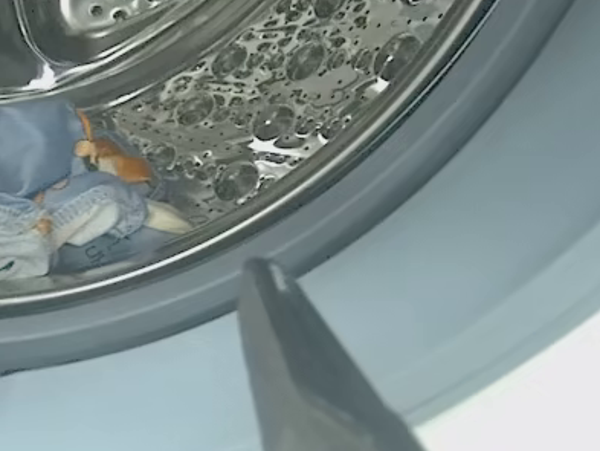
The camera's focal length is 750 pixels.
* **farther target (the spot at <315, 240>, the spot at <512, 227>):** the spot at <315, 240>
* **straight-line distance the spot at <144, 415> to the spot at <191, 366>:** 0.9 in
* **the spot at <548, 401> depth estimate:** 9.3 in
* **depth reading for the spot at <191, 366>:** 9.9 in
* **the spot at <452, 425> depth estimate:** 9.1 in
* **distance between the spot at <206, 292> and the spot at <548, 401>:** 4.3 in
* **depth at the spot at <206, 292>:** 10.6 in
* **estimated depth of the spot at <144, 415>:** 9.4 in
